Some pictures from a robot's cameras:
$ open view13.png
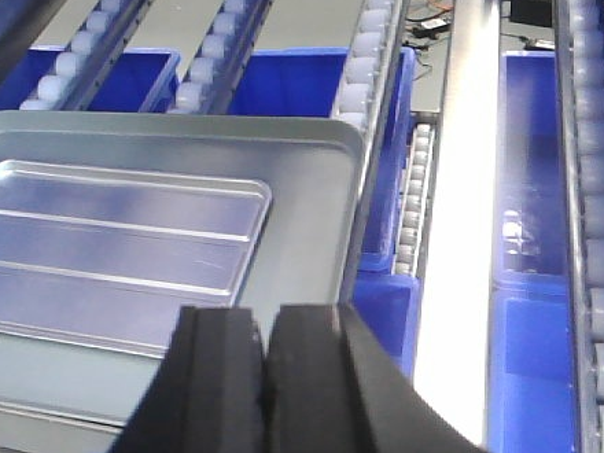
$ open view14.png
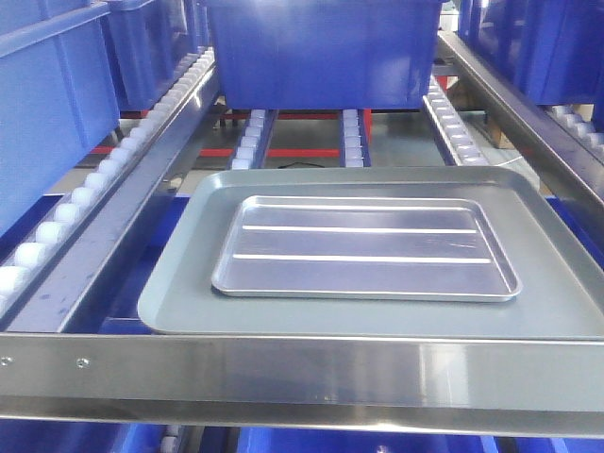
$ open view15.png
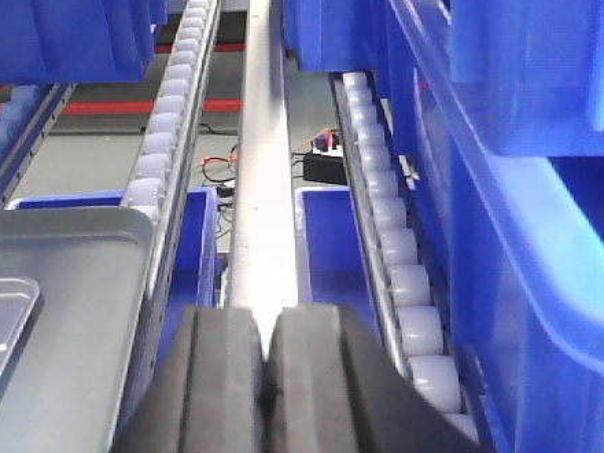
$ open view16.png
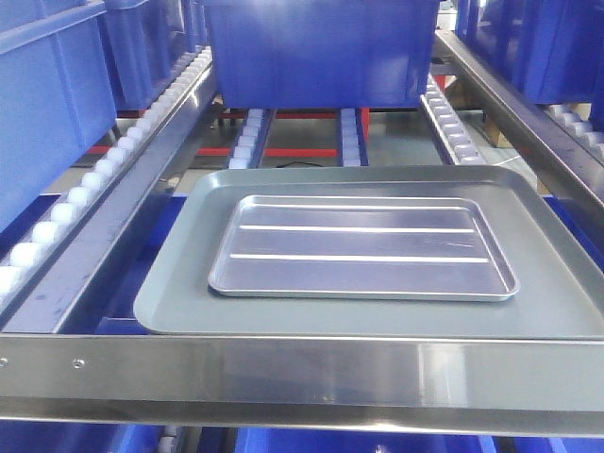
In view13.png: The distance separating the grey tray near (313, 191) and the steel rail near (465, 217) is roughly 10 cm.
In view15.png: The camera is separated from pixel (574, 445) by 21 cm.
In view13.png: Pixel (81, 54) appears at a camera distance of 63 cm.
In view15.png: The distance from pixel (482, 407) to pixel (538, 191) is 17 cm.
